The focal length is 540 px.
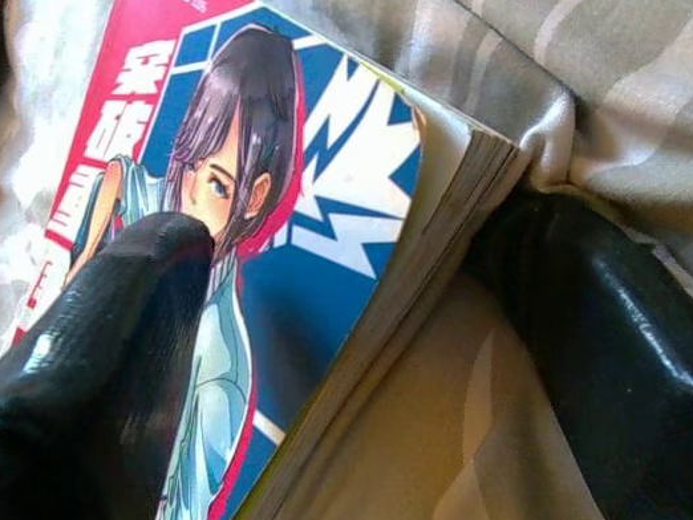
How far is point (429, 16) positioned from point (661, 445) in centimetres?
8.5

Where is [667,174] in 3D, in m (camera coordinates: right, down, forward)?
(0.047, -0.013, 0.077)

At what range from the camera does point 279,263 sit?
101 millimetres

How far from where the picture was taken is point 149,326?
6.6cm

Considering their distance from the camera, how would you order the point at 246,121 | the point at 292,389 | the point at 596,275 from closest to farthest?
the point at 596,275
the point at 292,389
the point at 246,121

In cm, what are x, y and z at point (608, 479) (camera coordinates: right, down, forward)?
(3.4, 2.9, 6.9)

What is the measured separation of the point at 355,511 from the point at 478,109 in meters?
0.081

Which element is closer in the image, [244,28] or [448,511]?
[448,511]

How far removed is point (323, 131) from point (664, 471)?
73 mm

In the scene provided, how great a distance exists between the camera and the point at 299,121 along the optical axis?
0.103m

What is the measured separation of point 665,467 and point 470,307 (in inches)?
1.75

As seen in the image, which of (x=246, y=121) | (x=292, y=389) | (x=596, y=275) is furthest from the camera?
(x=246, y=121)

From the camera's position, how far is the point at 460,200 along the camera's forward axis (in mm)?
83

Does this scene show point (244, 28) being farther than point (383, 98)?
Yes

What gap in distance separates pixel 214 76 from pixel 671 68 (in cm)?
9.9

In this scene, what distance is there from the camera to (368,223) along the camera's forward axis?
85 mm

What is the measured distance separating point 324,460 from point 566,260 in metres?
0.056

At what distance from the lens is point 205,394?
0.112m

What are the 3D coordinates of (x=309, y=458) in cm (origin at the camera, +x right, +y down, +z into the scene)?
(-0.7, 3.5, 9.5)

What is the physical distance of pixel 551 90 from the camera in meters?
0.088

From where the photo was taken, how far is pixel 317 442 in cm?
9.4

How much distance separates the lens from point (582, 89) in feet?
0.276

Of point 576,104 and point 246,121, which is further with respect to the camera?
point 246,121
